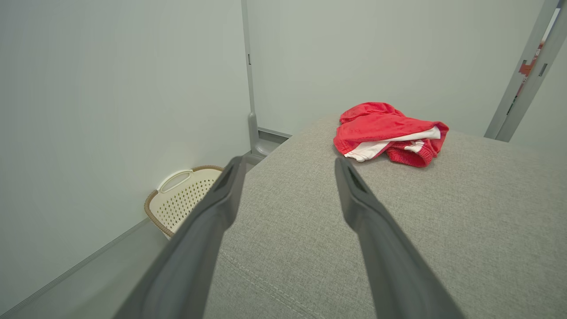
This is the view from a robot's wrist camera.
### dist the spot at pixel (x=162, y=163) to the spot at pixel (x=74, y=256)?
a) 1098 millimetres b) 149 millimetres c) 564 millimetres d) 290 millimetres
d

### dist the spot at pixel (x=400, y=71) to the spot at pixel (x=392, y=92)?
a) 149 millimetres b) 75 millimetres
b

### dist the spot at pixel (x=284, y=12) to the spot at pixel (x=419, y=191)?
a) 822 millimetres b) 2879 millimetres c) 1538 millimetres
a

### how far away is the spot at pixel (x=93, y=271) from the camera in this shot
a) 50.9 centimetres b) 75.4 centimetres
a

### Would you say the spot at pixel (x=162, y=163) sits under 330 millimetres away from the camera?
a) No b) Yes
a

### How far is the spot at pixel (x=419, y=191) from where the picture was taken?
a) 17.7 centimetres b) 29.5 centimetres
b

